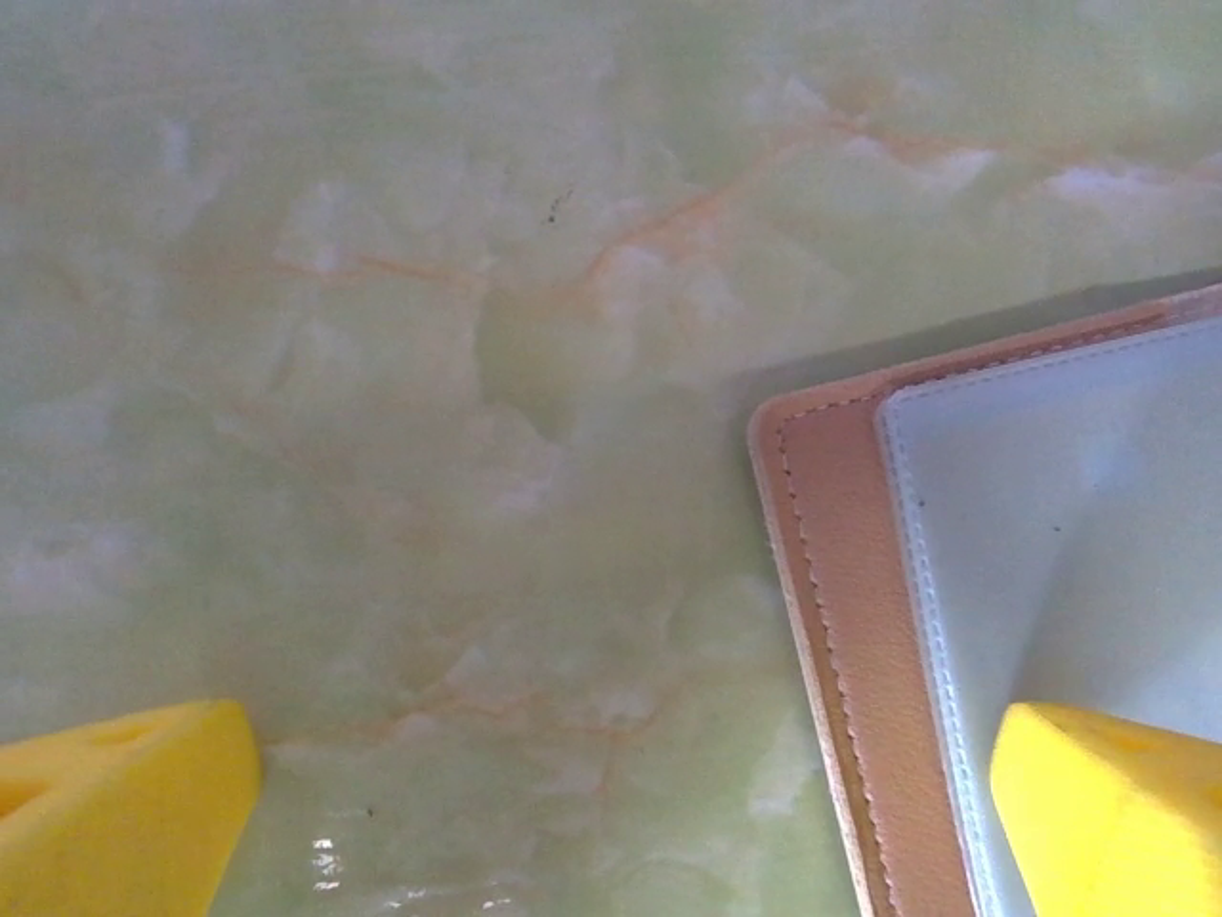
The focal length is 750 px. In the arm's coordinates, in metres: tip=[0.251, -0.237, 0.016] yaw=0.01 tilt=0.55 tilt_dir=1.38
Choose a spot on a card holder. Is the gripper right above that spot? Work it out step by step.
Card holder: at (1058, 478)
Spot straight below the gripper: (616, 684)
Gap right in the picture ≈ 0.058 m
Gap up in the picture ≈ 0.027 m
Picture right, in the arm's axes = (cos(yaw), sin(yaw)) = (cos(0.01), sin(0.01)) = (1.000, 0.010)
Picture up, in the arm's axes = (-sin(yaw), cos(yaw)) = (-0.010, 1.000)
Move = gap right × picture right + gap up × picture up = 0.058 × (1.000, 0.010) + 0.027 × (-0.010, 1.000) = (0.058, 0.028) m
New position = tip + move = (0.251, -0.237) + (0.058, 0.028) = (0.309, -0.209) m
Length of the move = √(0.058² + 0.028²) = 0.064 m
Lined up (within 0.02 m)? 0.064 ≥ 0.02, so no
